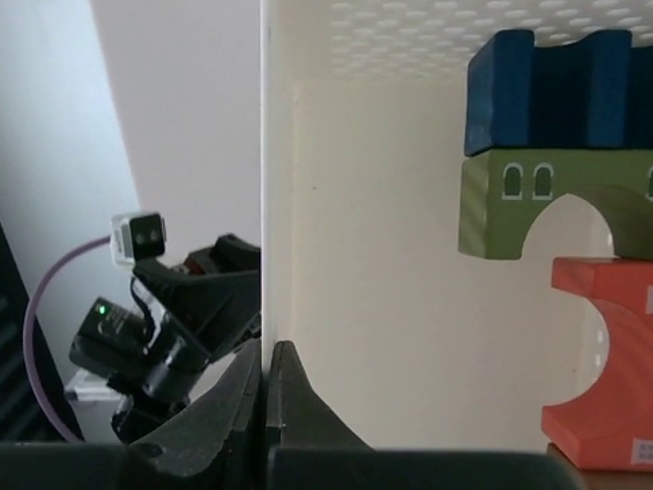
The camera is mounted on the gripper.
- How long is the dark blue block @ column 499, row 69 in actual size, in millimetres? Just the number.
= 34
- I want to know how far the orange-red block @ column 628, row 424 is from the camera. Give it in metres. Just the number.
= 0.185
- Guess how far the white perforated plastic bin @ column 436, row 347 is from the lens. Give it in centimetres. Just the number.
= 21.7
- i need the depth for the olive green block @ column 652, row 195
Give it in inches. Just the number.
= 6.6
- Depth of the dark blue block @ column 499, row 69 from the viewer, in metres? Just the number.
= 0.162
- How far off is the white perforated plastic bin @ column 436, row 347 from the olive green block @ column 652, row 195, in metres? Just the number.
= 0.093
